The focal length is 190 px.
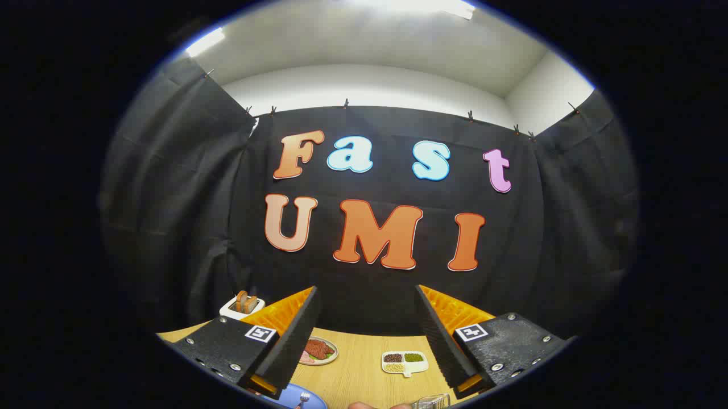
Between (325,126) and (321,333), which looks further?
(325,126)

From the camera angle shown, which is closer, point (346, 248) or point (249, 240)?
point (346, 248)

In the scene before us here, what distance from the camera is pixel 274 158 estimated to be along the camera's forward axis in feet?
2.93

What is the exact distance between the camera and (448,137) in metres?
0.80

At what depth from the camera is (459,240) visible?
28.54 inches

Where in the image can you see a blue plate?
[288, 397]

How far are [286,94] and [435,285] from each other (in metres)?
1.66

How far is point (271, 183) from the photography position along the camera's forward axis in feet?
2.87

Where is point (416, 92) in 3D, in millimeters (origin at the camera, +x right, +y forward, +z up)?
(302, 905, 853)

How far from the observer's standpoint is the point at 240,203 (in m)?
0.87

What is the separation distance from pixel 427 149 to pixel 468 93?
728mm

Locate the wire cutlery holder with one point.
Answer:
[432,402]

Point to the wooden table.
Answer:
(358, 369)

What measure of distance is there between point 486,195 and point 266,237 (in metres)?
1.09

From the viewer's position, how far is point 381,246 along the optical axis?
2.485 ft

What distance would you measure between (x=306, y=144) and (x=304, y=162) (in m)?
0.13

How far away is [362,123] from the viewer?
863 millimetres

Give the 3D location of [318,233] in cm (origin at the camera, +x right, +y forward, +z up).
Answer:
(-22.2, 80.2, -11.1)

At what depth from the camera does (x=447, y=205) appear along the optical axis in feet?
2.47
